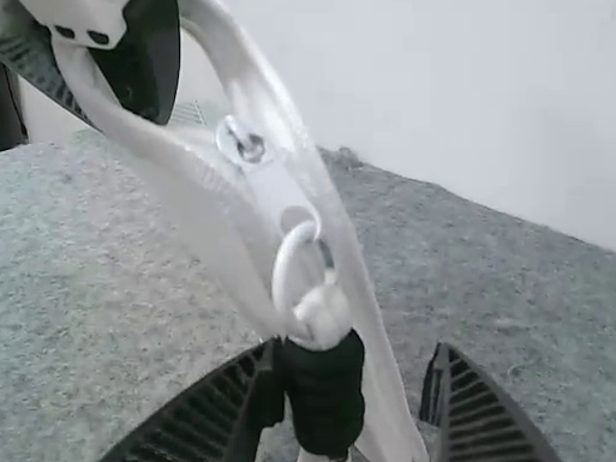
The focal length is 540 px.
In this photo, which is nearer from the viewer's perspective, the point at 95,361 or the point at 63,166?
the point at 95,361

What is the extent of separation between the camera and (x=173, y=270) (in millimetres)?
350

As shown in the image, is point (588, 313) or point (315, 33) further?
point (315, 33)

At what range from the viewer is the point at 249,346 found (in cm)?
29.5

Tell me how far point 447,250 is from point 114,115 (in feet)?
0.863

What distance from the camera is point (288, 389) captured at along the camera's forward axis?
4.87 inches

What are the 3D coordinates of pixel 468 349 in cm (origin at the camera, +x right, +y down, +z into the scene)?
(8.7, 6.4, 28.9)

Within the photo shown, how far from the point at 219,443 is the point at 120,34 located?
0.108m

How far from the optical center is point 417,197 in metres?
0.433

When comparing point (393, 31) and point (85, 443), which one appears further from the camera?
point (393, 31)

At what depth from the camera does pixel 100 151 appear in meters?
0.492

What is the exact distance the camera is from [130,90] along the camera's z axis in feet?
0.554

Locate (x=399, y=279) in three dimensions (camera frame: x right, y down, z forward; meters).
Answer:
(0.058, 0.030, 0.338)

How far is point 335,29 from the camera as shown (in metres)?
0.538

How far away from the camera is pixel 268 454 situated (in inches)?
9.56

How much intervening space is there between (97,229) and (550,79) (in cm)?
35.1

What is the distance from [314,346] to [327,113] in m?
0.488

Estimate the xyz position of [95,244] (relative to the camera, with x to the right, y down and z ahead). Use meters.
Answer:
(-0.144, 0.009, 0.374)

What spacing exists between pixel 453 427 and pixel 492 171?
0.403 meters

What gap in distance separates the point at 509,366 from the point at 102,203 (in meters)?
0.308

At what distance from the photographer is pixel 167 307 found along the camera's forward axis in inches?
12.67

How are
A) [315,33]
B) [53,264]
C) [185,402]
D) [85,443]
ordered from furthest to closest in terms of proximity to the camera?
[315,33] > [53,264] > [85,443] > [185,402]

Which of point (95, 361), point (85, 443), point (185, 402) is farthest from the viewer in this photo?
point (95, 361)
